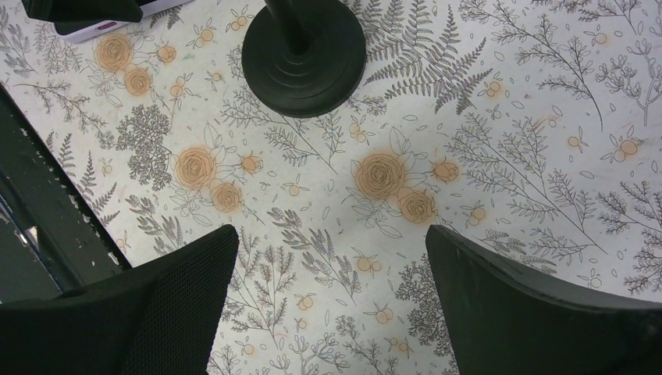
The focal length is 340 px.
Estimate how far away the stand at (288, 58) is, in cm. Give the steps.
True size ≈ 11.0 cm
Endpoints: (242, 58), (365, 58)
Size in the image = 365 - 242 = 123 px
Depth = focal length * true size / size in the image = 340 * 11.0 / 123 = 30.4 cm
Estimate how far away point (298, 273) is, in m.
0.300
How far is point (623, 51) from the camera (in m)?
0.277
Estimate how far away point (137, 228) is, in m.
0.320
